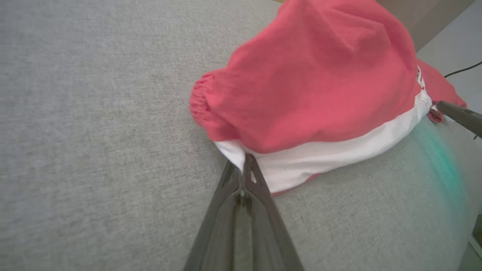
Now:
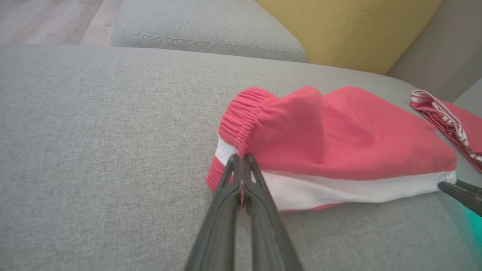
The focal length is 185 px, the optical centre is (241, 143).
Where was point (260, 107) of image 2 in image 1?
moved
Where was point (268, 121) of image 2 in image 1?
moved
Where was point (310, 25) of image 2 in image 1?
out of view
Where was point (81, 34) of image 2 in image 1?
out of view
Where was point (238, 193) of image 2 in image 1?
on the gripper
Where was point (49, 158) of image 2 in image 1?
out of view
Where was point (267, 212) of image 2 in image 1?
on the gripper
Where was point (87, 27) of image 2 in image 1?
out of view
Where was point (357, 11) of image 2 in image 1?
out of view
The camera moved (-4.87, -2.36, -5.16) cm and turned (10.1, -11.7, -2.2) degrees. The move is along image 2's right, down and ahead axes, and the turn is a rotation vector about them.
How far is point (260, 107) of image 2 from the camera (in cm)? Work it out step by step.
In image 1: it moved, so can't triangulate
Depth ≈ 10.1 cm
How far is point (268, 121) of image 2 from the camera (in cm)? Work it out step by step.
In image 1: it moved, so can't triangulate
Depth ≈ 10.1 cm
